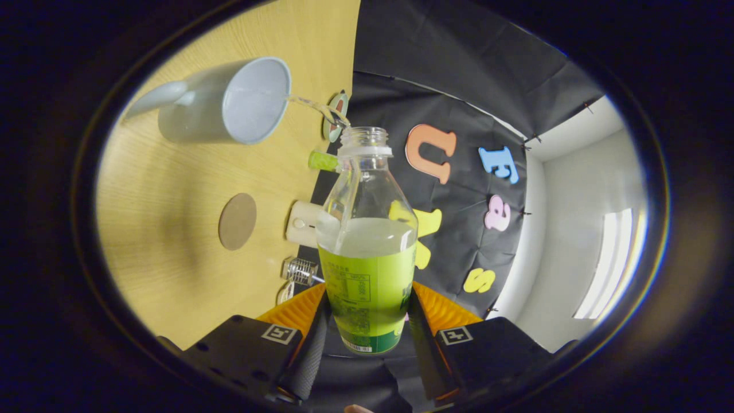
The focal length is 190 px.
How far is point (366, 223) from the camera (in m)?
0.092
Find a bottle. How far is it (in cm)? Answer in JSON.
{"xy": [368, 221], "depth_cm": 9.3}
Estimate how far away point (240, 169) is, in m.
0.254
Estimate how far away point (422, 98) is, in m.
0.828
